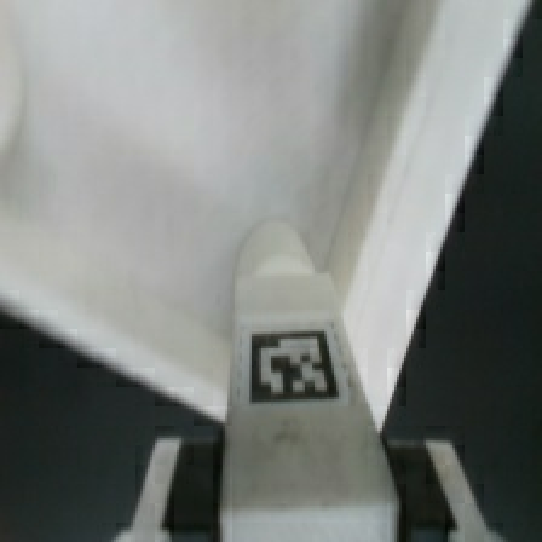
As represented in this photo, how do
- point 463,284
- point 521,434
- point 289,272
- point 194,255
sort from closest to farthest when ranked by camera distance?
point 289,272 → point 194,255 → point 463,284 → point 521,434

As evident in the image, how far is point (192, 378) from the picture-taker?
13.4 cm

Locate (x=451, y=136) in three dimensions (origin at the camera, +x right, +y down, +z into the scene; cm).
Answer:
(6.1, -2.5, 13.3)

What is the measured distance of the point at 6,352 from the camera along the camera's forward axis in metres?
0.153

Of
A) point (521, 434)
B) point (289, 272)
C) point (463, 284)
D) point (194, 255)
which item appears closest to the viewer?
point (289, 272)

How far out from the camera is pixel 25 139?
13.8 cm

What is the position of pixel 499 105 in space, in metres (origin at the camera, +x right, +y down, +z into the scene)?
(0.095, -0.038, 0.162)

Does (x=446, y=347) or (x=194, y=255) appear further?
(x=446, y=347)

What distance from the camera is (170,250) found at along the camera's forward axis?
15.3 centimetres

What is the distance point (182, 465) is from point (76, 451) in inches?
4.49

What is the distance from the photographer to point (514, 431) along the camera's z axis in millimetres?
197

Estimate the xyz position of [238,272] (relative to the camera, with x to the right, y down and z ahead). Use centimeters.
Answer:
(-1.5, 0.1, 15.2)

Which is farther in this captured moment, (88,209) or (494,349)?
(494,349)

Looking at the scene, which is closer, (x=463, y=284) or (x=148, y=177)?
(x=148, y=177)

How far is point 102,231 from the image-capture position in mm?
147

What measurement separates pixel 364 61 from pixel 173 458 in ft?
0.372

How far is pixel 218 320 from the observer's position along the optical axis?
161 millimetres

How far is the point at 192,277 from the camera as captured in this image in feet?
0.511

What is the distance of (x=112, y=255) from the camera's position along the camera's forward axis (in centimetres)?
14.9

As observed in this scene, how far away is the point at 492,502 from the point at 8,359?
234mm

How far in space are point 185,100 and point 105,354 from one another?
58mm

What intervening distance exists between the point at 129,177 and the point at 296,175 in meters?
0.065

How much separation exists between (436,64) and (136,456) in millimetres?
149
